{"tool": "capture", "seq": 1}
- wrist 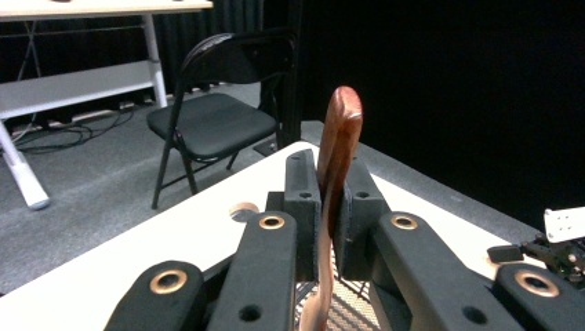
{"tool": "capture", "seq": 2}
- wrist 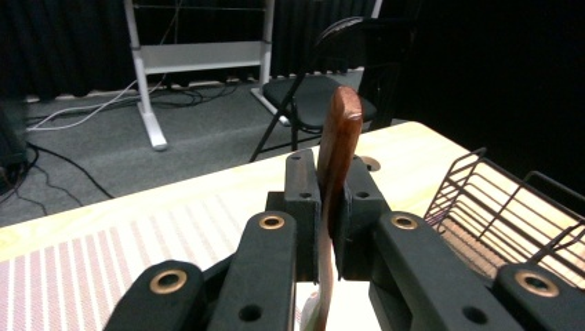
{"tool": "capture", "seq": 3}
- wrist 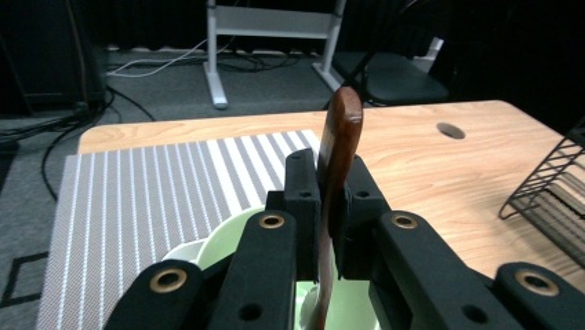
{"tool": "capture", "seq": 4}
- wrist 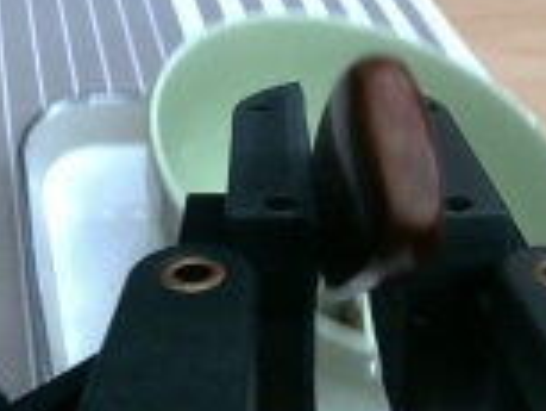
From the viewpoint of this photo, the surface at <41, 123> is 241 millimetres away.
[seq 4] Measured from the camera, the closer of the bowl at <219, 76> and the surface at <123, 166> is the bowl at <219, 76>.
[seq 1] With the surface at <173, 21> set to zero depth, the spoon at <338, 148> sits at -1848 millimetres.
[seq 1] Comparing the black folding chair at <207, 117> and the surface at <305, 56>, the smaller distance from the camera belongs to the black folding chair at <207, 117>.
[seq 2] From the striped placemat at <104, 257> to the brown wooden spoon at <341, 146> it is 362 millimetres.
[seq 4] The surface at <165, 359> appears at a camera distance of 62 millimetres.
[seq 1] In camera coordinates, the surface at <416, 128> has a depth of 1376 millimetres.
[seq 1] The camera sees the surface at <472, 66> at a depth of 1123 millimetres.
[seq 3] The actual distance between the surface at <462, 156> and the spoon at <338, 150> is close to 464 millimetres.
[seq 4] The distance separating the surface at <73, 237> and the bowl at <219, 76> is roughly 66 millimetres.
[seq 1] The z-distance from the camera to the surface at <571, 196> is 1092 millimetres.
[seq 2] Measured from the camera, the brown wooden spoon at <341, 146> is 77 millimetres away.
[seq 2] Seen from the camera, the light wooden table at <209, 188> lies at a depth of 449 millimetres.
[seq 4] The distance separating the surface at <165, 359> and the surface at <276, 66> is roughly 180 millimetres.
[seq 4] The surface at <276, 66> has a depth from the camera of 234 millimetres.
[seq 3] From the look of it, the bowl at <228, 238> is 218 millimetres from the camera.
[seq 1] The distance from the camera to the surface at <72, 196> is 1315 millimetres.
